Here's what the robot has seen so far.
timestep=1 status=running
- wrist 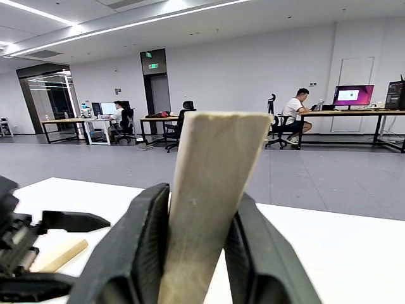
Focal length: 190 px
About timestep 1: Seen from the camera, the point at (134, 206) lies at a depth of 72 millimetres.
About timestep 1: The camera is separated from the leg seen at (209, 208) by 70 millimetres.
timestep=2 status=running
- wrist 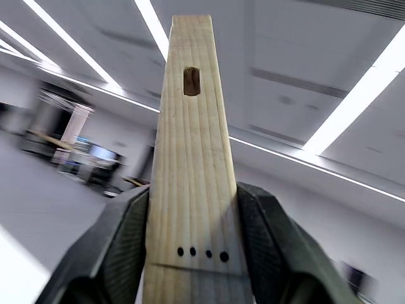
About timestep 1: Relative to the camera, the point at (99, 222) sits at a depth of 222 millimetres.
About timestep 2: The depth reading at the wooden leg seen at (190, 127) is 102 millimetres.
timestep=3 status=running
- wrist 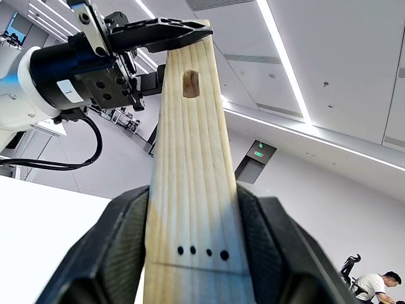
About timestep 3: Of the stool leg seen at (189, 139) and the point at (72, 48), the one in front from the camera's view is the stool leg seen at (189, 139).
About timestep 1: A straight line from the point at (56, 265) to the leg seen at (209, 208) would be 363 millimetres long.
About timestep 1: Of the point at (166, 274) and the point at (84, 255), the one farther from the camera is the point at (84, 255).
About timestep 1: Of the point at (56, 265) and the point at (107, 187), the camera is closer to the point at (56, 265).
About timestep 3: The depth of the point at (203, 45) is 149 millimetres.
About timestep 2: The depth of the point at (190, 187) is 87 millimetres.
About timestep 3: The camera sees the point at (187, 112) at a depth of 116 millimetres.
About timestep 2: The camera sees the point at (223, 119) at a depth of 104 millimetres.
